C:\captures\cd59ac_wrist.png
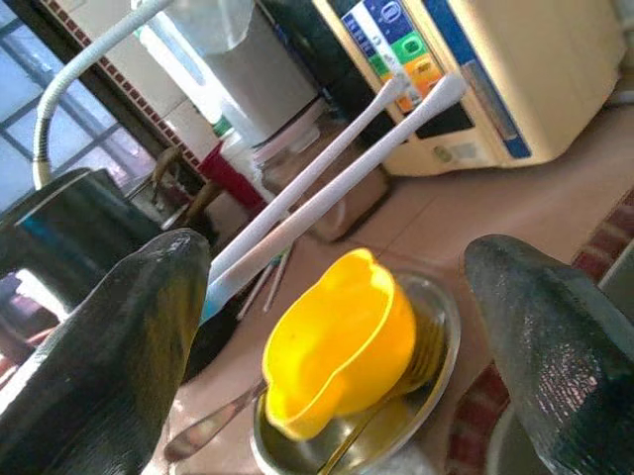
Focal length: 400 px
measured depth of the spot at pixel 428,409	0.216 meters
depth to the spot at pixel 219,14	0.437 meters
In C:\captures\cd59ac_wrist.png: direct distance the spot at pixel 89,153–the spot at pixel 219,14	0.634 meters
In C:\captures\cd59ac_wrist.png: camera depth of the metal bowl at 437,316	0.273 meters
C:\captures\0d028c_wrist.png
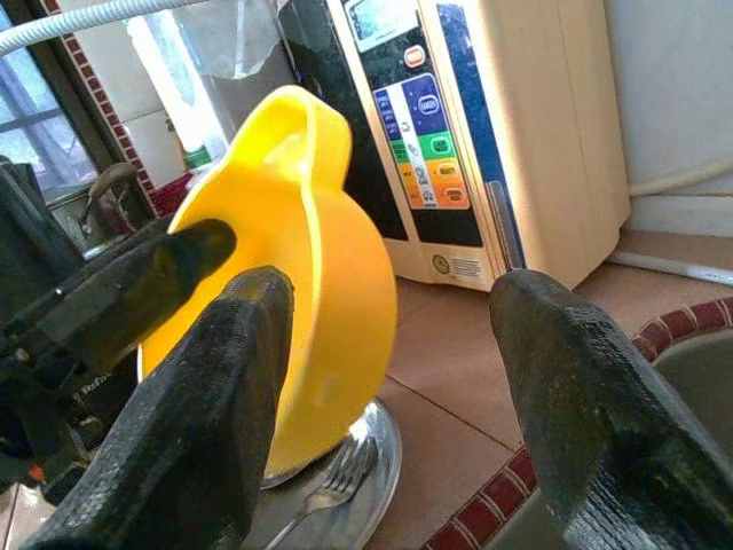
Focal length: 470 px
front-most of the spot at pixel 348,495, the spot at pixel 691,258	the spot at pixel 348,495
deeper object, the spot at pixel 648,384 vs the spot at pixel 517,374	the spot at pixel 517,374
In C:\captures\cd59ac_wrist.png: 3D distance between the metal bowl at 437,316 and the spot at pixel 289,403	0.115 meters
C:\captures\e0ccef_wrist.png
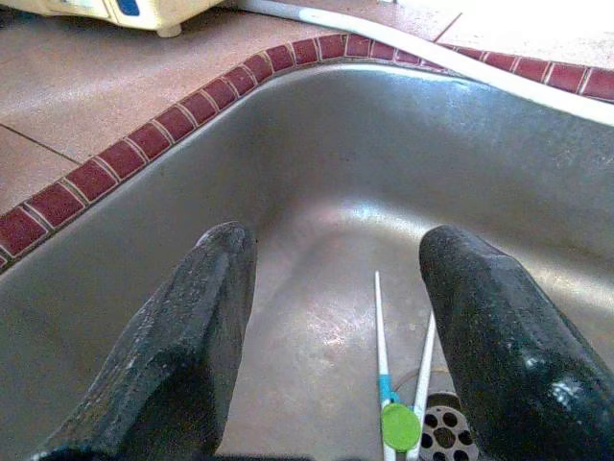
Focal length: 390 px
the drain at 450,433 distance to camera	0.246 meters
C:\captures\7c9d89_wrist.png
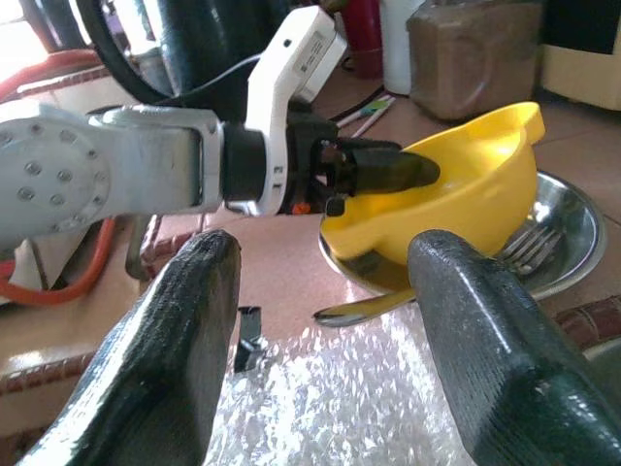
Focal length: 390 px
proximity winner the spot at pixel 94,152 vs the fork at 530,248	the spot at pixel 94,152
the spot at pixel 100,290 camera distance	0.494 meters
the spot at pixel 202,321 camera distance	0.066 meters
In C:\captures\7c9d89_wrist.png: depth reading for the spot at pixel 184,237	0.365 meters
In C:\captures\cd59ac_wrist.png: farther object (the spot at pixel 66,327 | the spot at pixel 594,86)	the spot at pixel 594,86
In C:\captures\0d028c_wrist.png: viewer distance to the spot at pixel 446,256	0.384 meters
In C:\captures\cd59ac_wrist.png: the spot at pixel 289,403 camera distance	0.242 meters
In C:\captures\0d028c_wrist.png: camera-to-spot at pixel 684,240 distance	0.372 meters
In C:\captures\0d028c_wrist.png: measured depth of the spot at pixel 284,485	0.298 meters
